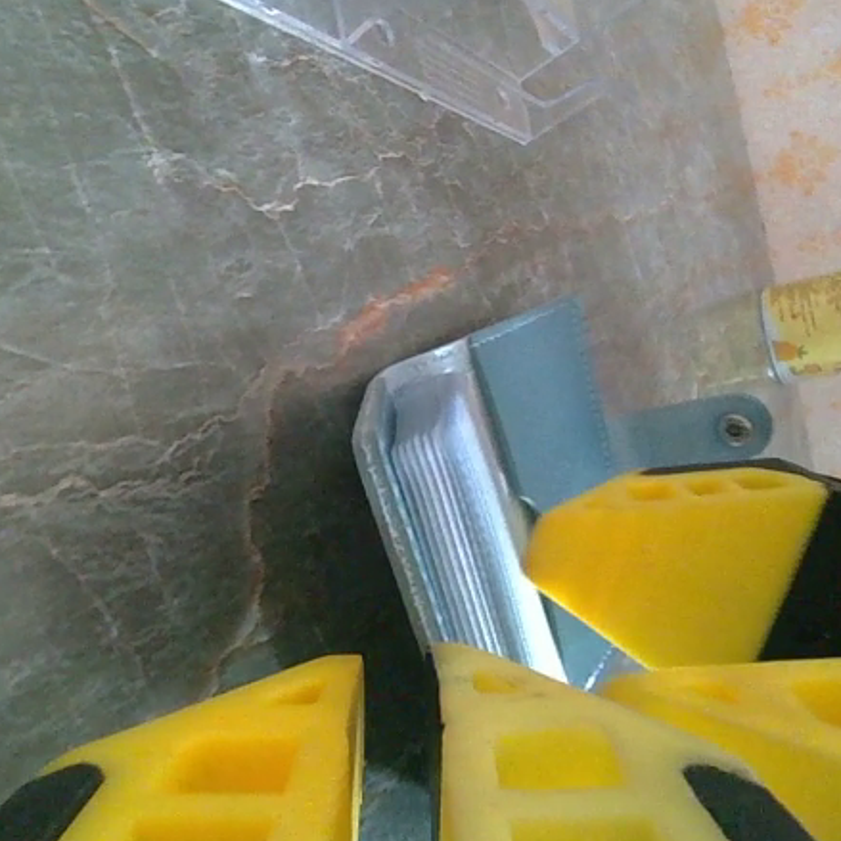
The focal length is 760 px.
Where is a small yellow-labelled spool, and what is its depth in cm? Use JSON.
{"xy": [818, 322], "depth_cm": 52.0}
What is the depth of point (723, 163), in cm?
52.6
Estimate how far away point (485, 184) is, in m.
0.221
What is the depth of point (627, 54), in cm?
37.5
